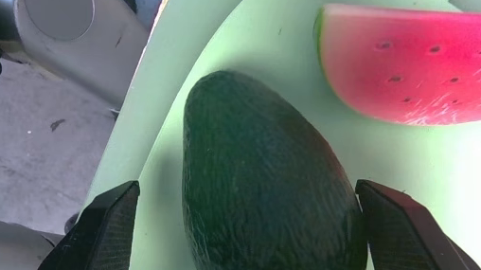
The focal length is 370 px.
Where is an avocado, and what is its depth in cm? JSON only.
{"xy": [271, 239], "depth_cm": 10.4}
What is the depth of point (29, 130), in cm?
90.3
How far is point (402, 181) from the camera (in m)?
0.162
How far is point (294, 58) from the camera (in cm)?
16.6
